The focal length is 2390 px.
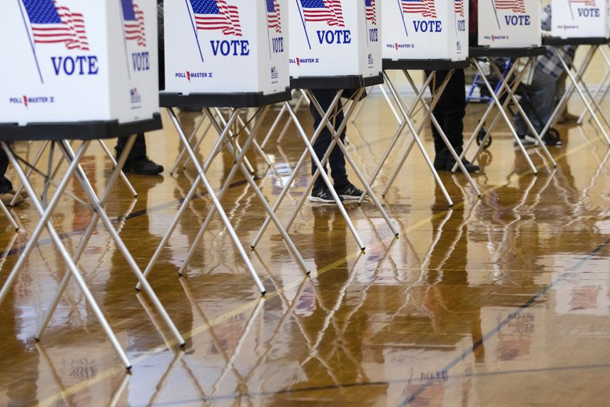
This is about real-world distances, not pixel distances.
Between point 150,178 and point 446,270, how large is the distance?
25.3 ft

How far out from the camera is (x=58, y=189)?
27.9 ft

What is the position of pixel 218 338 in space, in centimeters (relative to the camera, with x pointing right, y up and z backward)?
(-33, -52, -921)

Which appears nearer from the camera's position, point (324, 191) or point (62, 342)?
point (62, 342)

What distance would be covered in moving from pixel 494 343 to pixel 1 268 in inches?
155

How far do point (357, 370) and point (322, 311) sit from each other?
1.75m

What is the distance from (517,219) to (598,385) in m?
6.58

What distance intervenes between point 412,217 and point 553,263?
3.08 meters

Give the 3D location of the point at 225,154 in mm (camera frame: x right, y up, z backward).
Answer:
(-740, 457, -22308)

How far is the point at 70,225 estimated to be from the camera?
14786 millimetres

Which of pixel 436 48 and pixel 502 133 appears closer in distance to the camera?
pixel 436 48

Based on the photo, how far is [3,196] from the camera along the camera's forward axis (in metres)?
16.7

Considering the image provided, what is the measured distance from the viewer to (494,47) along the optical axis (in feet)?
58.1

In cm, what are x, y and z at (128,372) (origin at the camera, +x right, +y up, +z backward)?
(-62, -59, -834)

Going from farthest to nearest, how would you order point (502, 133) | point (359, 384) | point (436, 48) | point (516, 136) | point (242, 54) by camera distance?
point (502, 133) > point (516, 136) > point (436, 48) > point (242, 54) > point (359, 384)

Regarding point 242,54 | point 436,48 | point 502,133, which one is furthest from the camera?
point 502,133

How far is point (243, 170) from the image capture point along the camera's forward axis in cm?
1093

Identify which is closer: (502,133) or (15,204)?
(15,204)

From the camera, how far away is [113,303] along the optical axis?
10501mm

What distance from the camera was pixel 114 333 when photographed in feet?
31.1

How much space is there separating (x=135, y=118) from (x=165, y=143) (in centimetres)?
1536

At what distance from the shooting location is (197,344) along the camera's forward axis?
9.06m

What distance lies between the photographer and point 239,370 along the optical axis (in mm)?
8349
